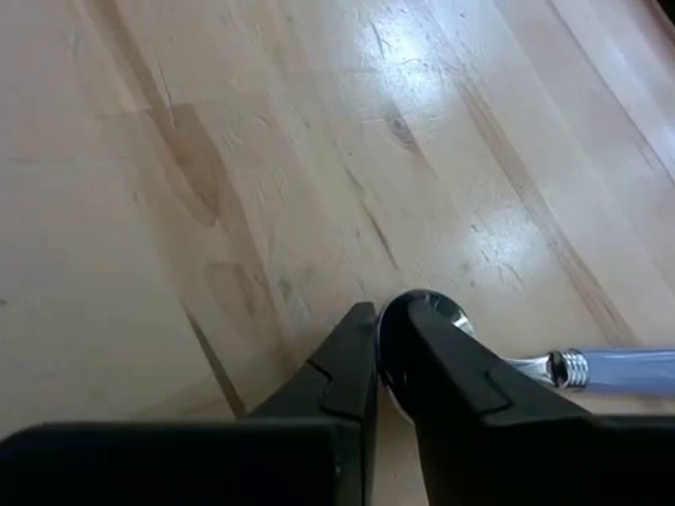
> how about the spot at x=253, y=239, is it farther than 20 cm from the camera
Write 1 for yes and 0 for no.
0
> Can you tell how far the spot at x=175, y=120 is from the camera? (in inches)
4 in or so.
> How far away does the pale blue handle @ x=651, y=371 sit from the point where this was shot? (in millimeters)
Close to 136 mm.
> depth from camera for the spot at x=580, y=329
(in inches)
5 in or so.
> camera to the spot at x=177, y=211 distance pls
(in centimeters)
Approximately 10 cm.
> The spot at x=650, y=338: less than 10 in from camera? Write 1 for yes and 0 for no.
1
